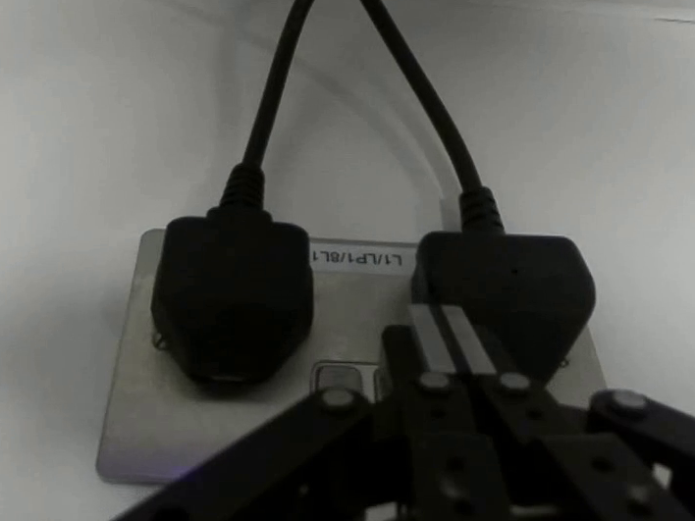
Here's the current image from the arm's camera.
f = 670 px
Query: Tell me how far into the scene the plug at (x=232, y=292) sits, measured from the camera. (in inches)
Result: 7.3
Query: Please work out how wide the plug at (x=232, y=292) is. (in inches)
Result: 2.1
